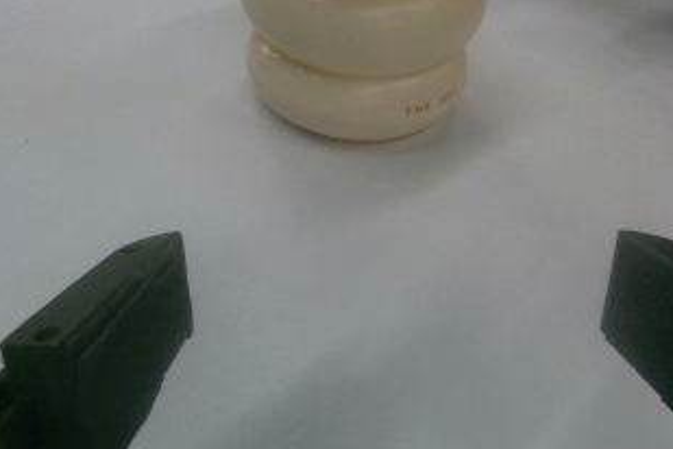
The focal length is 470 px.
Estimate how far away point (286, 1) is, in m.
0.168
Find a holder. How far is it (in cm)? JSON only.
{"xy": [364, 53], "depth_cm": 17.3}
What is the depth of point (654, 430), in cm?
13.6
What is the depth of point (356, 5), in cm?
16.3
